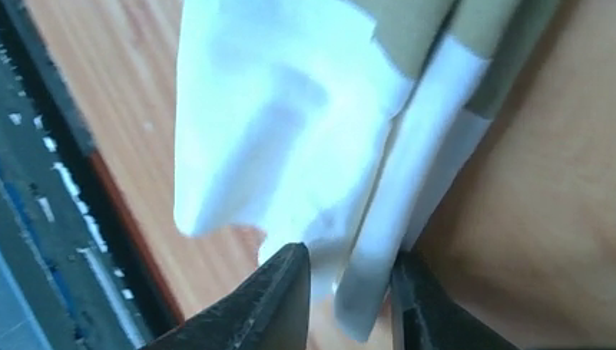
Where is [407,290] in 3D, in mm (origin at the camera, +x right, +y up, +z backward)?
(19, -22, -114)

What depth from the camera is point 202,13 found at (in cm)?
14.6

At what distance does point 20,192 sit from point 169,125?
14.6cm

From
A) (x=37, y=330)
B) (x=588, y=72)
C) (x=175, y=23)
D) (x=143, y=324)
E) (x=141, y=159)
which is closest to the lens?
(x=588, y=72)

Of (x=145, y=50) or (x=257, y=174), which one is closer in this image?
(x=257, y=174)

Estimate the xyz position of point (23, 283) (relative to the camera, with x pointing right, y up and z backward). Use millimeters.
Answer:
(-152, -59, -347)

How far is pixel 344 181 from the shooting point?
0.468ft

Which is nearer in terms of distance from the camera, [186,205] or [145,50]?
[186,205]

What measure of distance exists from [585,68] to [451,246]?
0.052m

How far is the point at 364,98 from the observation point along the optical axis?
0.434 feet

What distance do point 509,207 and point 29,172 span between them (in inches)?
9.45

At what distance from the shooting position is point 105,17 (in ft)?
0.673

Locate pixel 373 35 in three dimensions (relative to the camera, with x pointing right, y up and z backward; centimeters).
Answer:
(1.3, 2.8, -12.2)

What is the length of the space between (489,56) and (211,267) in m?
0.137

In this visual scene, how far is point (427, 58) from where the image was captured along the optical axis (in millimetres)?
114

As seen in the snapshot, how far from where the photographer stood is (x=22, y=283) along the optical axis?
35.0cm

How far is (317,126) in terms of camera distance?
0.147m

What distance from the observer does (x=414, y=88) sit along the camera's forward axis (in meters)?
0.118

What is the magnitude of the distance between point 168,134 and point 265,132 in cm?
6.0

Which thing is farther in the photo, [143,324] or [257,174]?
[143,324]

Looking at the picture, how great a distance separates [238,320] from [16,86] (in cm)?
21.5

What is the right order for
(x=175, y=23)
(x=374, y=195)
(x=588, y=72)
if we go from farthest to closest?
(x=175, y=23) → (x=374, y=195) → (x=588, y=72)

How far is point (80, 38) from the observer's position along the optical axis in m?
0.221
